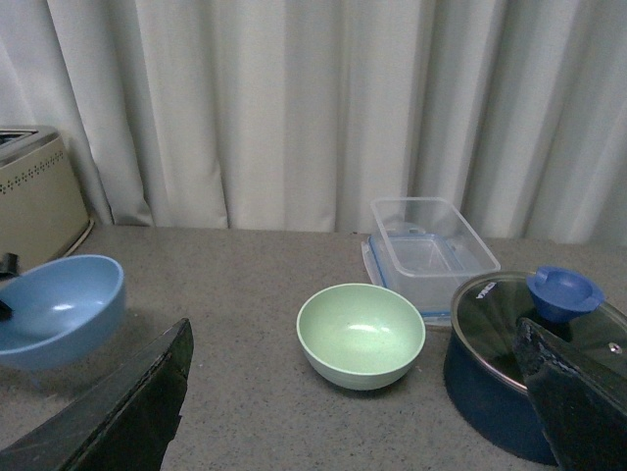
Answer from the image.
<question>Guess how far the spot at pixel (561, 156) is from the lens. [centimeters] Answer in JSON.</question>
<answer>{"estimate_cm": 64.8}</answer>
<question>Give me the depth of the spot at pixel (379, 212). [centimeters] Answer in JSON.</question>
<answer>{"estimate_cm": 67.2}</answer>
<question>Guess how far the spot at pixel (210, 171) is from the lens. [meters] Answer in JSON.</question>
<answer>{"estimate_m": 0.649}</answer>
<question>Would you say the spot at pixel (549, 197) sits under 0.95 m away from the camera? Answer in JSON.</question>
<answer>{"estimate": true}</answer>
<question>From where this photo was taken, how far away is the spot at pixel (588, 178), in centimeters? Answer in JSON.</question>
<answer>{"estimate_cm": 63.0}</answer>
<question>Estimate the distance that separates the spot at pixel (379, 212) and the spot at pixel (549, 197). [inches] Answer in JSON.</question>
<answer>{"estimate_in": 12.1}</answer>
